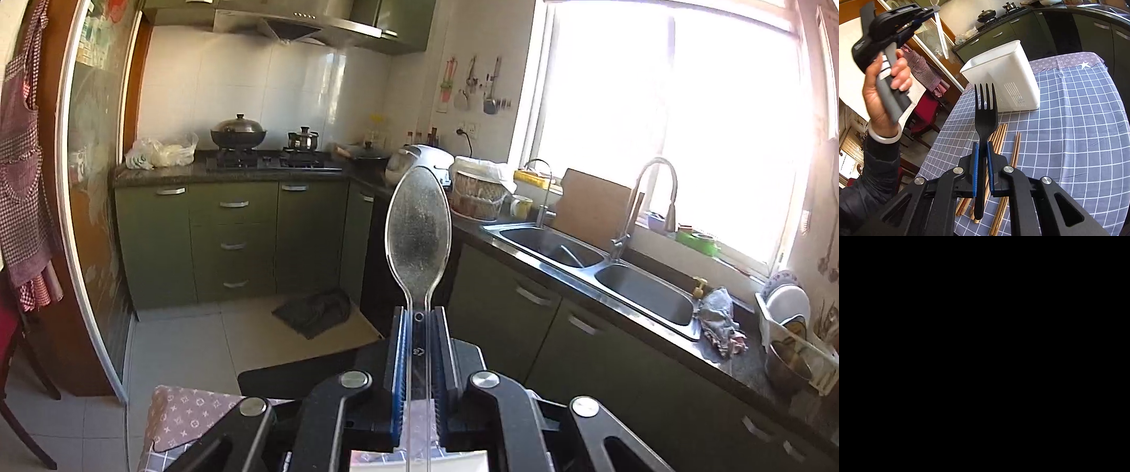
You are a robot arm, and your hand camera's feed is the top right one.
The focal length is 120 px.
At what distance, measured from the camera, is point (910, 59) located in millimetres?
1058

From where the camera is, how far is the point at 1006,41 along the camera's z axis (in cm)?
147.6

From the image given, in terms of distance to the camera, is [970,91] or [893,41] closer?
[893,41]

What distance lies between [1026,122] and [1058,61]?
0.267 metres

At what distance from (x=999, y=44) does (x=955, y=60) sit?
64.9 centimetres

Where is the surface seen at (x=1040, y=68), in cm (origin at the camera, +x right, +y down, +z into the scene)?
(19.8, -17.3, 38.0)

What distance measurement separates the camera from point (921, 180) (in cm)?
6.5

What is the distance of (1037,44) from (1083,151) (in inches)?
72.45

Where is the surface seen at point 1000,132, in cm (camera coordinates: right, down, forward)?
(4.1, 3.6, 31.1)

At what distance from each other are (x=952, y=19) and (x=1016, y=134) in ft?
7.441

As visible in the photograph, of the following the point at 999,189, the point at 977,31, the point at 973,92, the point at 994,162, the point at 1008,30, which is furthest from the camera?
the point at 977,31

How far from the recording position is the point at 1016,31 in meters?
1.353

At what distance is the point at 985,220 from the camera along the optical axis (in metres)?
0.187

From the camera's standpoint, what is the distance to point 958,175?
0.242ft

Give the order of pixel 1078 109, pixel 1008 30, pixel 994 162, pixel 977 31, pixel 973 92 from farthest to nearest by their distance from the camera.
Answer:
pixel 977 31 > pixel 1008 30 > pixel 973 92 > pixel 1078 109 > pixel 994 162

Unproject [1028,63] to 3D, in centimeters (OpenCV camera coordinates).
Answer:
(9.0, -10.9, 22.2)

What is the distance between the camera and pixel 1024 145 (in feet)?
0.836

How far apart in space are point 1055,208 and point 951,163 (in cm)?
34.4

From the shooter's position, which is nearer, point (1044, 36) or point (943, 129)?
point (943, 129)

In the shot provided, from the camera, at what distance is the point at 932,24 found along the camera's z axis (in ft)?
4.373

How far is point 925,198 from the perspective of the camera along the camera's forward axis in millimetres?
60

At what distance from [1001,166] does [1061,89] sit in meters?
0.296

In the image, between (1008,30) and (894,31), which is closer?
(894,31)
